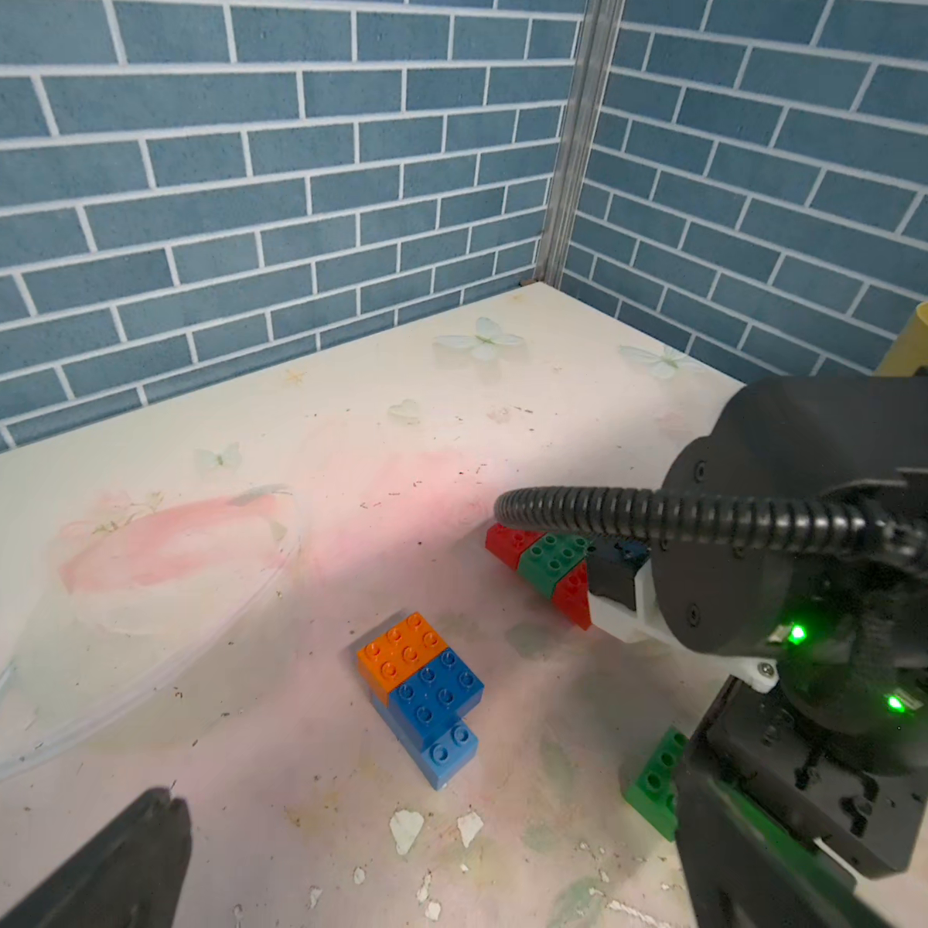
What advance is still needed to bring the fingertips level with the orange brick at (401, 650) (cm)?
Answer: 17.9
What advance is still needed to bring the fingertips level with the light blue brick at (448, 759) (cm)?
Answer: 12.9
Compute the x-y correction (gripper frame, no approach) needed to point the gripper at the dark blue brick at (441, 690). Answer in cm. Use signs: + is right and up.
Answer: 0.6, -13.8
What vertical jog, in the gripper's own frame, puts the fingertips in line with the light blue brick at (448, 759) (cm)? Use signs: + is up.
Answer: -15.8
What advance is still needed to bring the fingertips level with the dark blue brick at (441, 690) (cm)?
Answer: 15.5
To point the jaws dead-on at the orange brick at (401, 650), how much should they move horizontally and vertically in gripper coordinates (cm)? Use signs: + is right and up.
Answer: -1.8, -13.2
